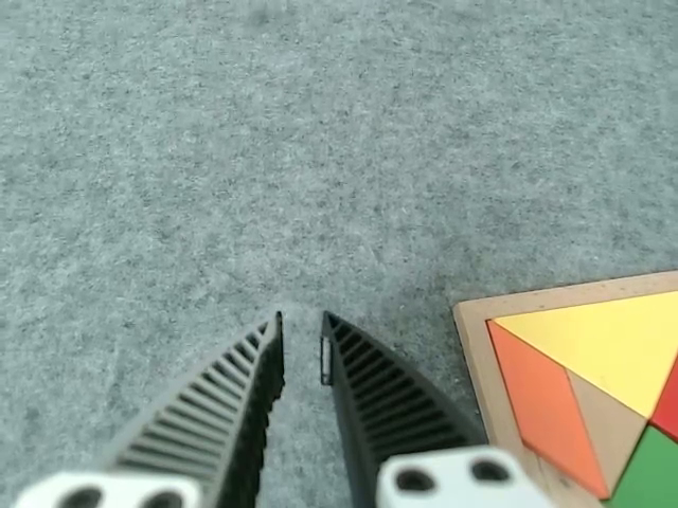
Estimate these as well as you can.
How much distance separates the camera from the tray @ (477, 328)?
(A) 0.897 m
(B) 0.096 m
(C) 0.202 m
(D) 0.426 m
C
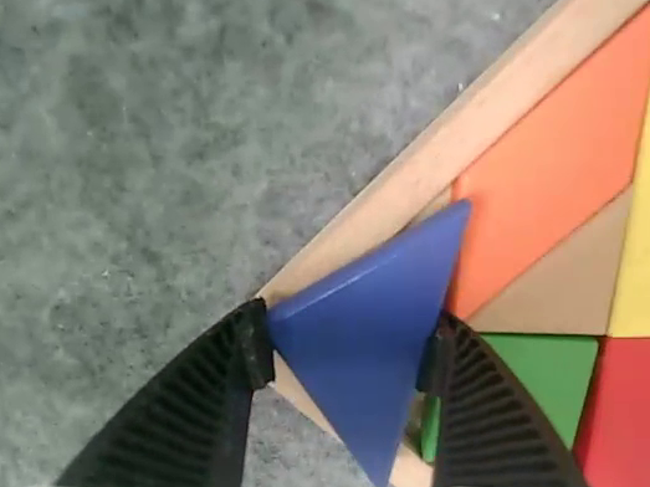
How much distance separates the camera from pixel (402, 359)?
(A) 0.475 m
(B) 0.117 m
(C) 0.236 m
B
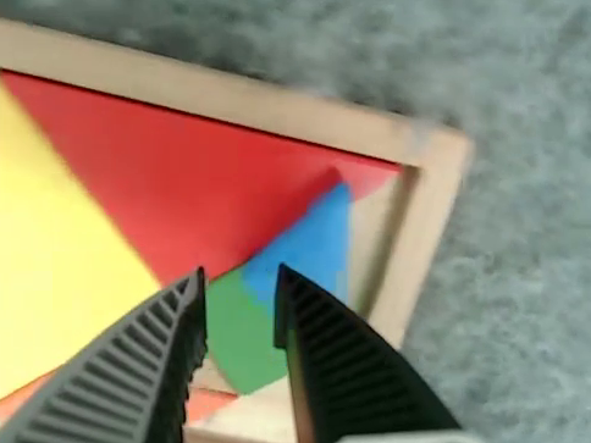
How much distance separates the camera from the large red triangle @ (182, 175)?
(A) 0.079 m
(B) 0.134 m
B
